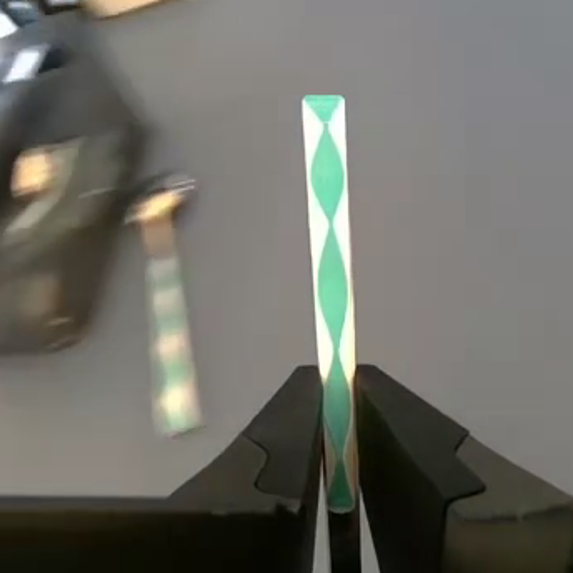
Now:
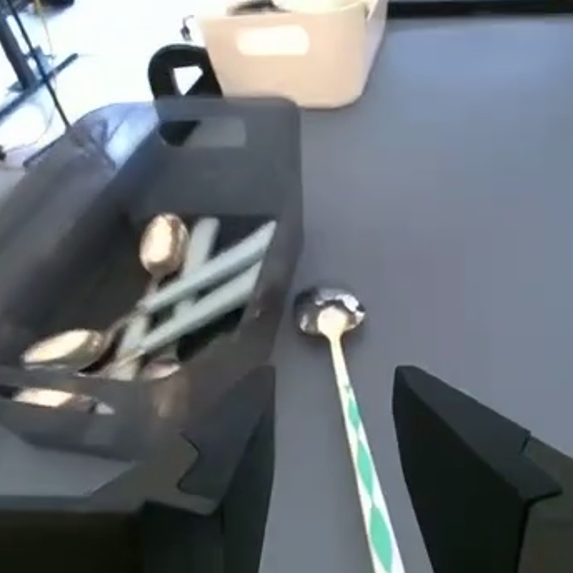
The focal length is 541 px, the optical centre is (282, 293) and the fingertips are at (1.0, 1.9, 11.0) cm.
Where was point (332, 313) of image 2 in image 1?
[157, 199]
